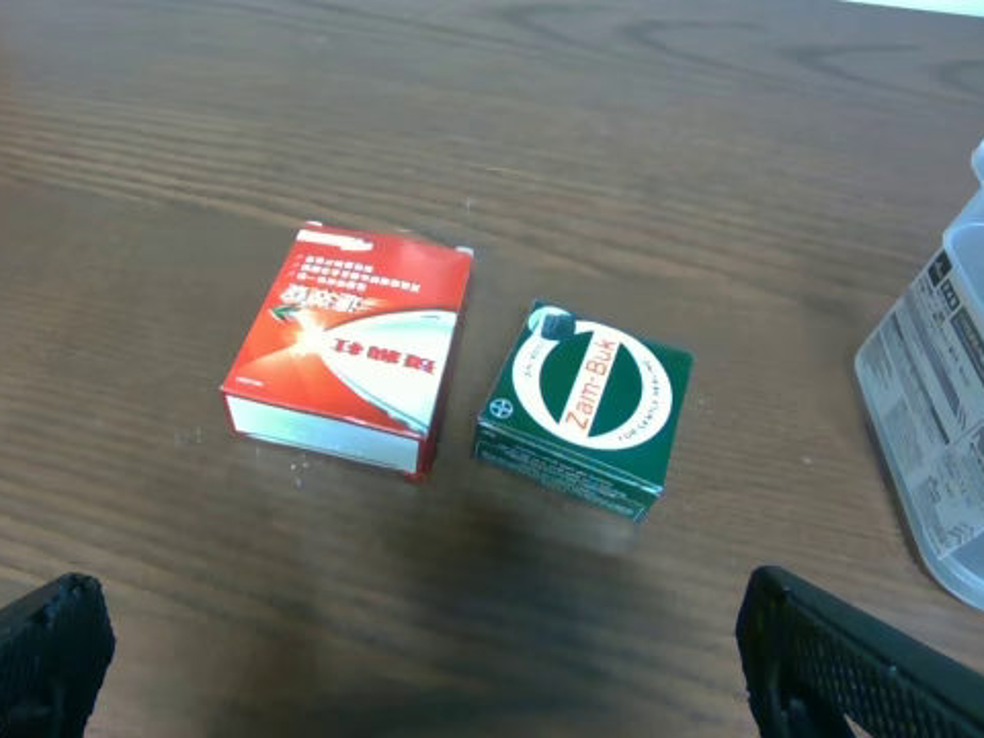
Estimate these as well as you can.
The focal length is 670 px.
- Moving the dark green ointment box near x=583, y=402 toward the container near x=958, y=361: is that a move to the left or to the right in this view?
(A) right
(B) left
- (A) right
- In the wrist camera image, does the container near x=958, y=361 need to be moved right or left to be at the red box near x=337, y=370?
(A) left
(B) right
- (A) left
